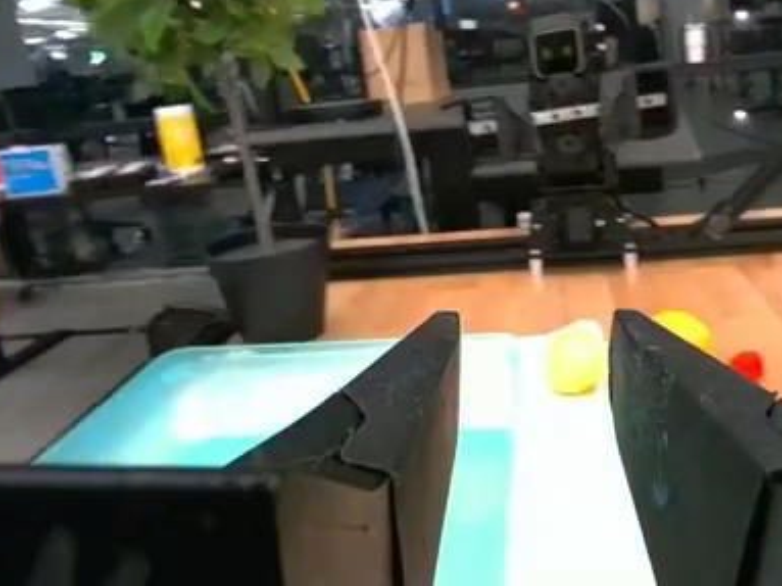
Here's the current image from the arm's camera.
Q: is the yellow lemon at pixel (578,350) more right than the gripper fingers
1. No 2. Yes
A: 2
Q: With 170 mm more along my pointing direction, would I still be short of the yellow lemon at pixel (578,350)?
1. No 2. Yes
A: 2
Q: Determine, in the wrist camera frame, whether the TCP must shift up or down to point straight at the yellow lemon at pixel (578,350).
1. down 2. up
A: 1
